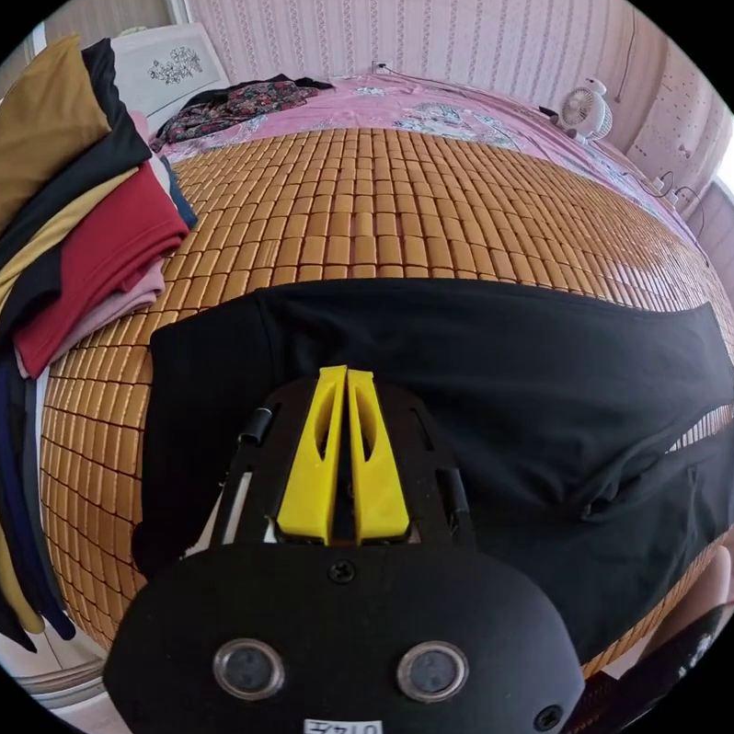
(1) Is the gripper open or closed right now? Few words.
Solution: Closed, or very nearly
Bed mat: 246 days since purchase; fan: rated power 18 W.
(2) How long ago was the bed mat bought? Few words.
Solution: 246 days ago
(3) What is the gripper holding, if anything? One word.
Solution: Nothing
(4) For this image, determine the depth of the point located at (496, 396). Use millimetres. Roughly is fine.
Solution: 200
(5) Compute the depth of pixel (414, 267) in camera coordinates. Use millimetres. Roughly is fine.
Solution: 262
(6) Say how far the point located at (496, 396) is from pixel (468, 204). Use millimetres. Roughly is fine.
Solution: 293
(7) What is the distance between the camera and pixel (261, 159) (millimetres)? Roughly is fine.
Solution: 388
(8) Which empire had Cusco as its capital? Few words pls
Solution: The Inca Empire
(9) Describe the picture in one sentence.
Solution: A gripper with yellow fingers is over black pants spread on a bed with a brown tiled mat, next to a pile of clothes, with a small white fan in the background.
